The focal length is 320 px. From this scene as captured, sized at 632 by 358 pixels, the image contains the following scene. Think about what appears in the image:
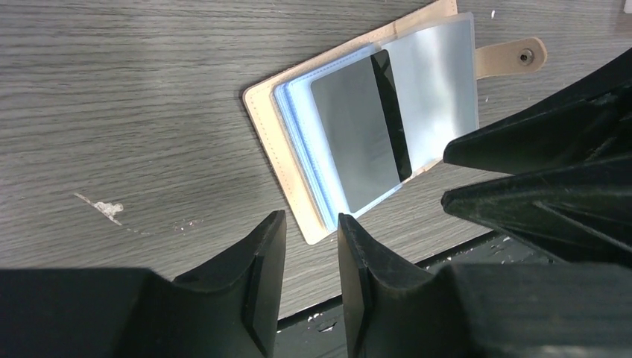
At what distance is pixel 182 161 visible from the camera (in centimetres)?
15.6

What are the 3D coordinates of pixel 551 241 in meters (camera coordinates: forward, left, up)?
(0.144, -0.107, -0.028)

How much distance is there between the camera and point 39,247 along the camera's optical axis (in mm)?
137

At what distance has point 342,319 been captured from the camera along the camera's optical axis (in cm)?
24.2

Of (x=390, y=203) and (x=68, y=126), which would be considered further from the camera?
(x=390, y=203)

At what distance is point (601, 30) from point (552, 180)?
30.7cm

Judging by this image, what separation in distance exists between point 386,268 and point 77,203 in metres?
0.136

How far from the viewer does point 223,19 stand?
14.9 cm

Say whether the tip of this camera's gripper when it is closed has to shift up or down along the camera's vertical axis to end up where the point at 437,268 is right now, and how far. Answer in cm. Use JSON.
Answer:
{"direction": "down", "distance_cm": 5.9}

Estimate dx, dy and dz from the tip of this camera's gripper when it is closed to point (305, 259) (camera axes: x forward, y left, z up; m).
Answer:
(0.061, 0.003, -0.034)

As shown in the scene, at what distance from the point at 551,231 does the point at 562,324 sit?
5.41 inches

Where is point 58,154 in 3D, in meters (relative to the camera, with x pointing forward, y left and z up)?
(0.132, 0.107, 0.011)

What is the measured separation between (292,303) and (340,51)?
0.529 feet

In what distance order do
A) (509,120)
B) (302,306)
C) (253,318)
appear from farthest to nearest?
(302,306) → (509,120) → (253,318)

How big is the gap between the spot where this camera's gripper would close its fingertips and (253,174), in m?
0.046

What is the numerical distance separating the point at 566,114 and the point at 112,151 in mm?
201

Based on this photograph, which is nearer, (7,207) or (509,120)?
(7,207)

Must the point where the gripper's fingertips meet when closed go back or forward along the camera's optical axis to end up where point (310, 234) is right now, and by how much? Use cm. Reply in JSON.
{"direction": "forward", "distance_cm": 5.5}

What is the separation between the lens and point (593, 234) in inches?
5.00

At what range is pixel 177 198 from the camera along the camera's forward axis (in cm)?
16.0

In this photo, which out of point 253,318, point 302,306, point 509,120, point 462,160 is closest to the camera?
point 253,318

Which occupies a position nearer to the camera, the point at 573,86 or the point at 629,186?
the point at 629,186

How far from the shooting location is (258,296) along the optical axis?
0.075m

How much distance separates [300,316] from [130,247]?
0.120 meters

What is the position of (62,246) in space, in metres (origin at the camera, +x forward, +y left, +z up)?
(0.141, 0.112, -0.030)

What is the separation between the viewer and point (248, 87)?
163 millimetres

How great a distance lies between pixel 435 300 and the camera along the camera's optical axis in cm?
3.7
